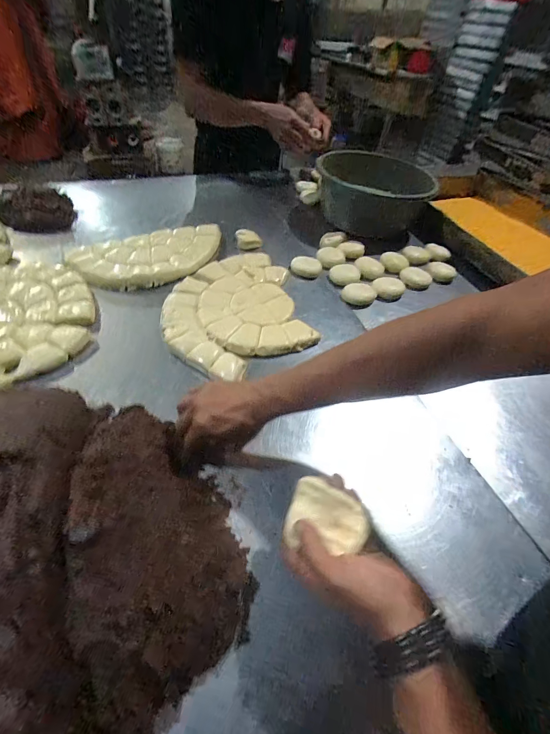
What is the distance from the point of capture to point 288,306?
598mm

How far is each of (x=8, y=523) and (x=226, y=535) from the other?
0.20 metres

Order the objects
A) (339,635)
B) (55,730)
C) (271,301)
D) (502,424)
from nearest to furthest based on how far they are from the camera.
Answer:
(55,730) < (339,635) < (502,424) < (271,301)

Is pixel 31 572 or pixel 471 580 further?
pixel 471 580

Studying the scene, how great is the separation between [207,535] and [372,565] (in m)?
0.18

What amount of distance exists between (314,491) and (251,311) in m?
0.35

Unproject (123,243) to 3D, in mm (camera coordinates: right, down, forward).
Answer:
(-323, -262, 692)

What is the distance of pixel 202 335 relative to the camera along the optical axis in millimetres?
529

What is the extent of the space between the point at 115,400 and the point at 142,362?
0.07 meters

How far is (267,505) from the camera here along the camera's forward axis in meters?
0.39

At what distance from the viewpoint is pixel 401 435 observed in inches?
18.12

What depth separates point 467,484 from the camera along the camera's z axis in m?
0.42

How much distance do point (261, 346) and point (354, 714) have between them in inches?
16.65

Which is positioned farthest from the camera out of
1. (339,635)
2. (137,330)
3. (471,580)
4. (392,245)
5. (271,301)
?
(392,245)

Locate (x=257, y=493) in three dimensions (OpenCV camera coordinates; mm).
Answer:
(-22, 155, 400)

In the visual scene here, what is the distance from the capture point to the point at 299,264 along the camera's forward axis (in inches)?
27.15

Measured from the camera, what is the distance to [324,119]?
1.04 meters

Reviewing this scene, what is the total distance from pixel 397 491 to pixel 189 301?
0.45 meters

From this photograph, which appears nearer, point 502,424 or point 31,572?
point 31,572

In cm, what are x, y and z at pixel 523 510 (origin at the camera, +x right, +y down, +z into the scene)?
(31.0, 18.0, 40.7)

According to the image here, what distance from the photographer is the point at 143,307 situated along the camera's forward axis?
0.58 meters

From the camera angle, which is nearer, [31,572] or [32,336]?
[31,572]

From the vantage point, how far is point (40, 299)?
0.57 metres
